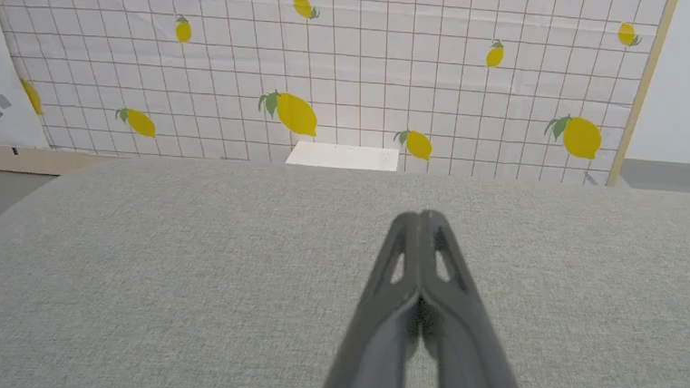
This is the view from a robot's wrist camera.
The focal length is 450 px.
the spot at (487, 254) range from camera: 0.306 metres.
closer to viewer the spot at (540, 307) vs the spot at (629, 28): The spot at (540, 307).
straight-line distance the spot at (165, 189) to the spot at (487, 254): 0.281 metres.
